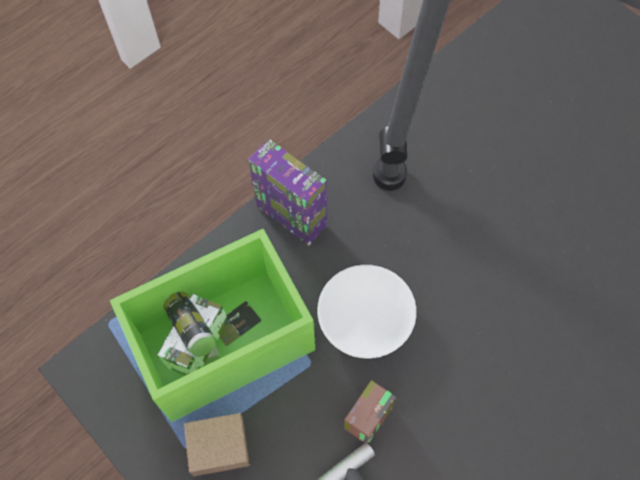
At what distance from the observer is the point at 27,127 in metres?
2.755

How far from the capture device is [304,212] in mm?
1523

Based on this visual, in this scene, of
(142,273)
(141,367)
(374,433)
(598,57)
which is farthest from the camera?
(142,273)

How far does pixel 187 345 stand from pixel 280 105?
5.006ft

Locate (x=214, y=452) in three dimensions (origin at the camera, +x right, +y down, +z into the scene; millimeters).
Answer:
(-187, 377, 1429)

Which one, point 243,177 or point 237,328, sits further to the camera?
point 243,177

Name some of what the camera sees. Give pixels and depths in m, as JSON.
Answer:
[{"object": "box", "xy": [216, 444], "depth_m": 1.435}]

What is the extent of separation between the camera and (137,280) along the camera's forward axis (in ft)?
8.230

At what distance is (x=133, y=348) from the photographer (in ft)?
4.542

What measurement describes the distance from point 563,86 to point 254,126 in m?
1.211

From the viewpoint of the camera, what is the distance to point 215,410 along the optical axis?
1.508 metres

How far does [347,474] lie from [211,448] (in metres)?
0.246

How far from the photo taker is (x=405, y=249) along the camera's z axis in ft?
5.395

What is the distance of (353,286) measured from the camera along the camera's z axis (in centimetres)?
159.0

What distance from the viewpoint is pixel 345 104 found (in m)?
2.775

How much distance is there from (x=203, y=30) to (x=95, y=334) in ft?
5.387

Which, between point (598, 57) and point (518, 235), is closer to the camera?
point (518, 235)

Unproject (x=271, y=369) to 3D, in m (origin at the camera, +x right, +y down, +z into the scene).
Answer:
(-0.092, 0.245, 1.524)
